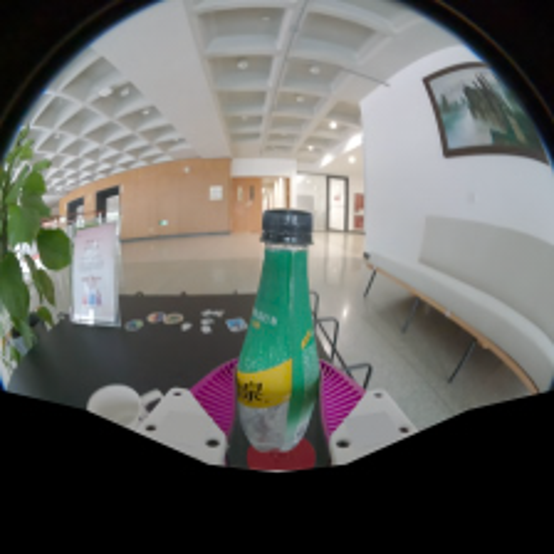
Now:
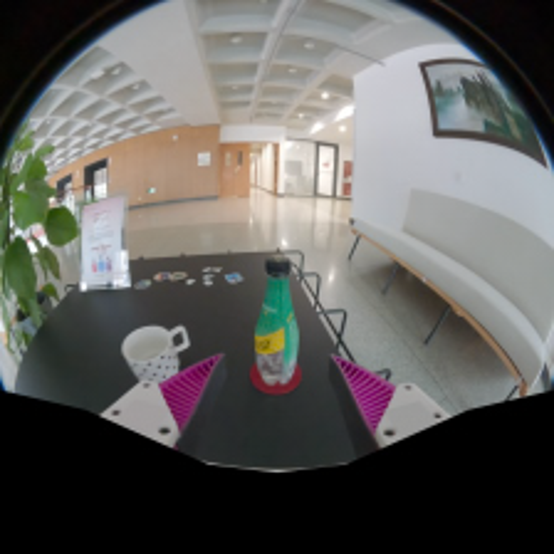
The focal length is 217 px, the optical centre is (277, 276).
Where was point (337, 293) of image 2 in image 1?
[354, 333]
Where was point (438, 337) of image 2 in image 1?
[463, 374]
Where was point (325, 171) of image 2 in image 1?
[336, 205]
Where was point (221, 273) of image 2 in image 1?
[222, 318]
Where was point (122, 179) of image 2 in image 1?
[134, 209]
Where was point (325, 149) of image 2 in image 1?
[335, 182]
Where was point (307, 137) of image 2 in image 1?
[318, 170]
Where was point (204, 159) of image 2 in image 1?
[215, 193]
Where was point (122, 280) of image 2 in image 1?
[112, 318]
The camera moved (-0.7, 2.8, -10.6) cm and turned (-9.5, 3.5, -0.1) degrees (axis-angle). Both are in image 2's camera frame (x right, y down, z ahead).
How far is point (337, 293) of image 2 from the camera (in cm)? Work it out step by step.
Match in image 1: (354, 333)
Lens distortion: too large to triangulate
Estimated depth ~ 144.5 cm
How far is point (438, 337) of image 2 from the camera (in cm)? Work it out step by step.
Match in image 1: (463, 374)
Lens distortion: too large to triangulate
Estimated depth ~ 93.6 cm
